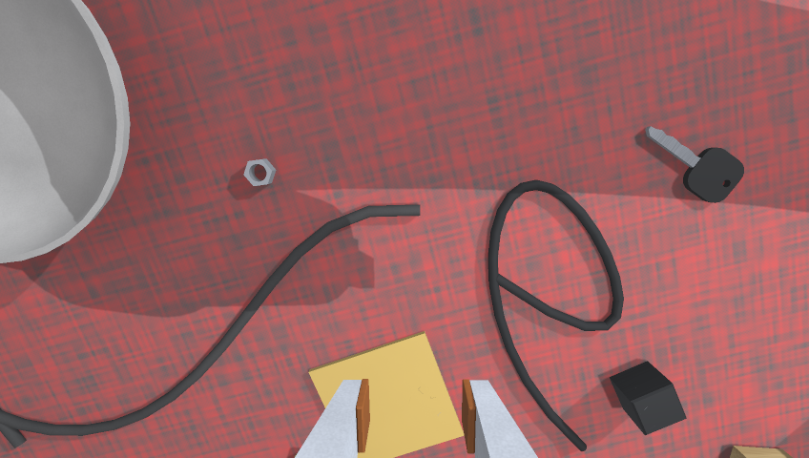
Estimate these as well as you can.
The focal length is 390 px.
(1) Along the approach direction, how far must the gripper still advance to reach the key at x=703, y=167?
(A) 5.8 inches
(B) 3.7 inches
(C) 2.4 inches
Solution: B
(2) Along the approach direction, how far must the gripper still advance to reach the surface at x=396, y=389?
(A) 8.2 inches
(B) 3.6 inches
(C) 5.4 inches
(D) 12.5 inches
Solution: B
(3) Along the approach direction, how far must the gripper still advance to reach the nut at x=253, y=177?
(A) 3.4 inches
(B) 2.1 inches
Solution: A
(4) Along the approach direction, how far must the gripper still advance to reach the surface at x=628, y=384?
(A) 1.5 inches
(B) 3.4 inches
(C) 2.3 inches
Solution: B
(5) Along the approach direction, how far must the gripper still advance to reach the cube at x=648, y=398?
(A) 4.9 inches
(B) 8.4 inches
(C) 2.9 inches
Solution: C
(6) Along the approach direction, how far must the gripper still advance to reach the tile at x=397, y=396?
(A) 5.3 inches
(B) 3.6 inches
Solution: B
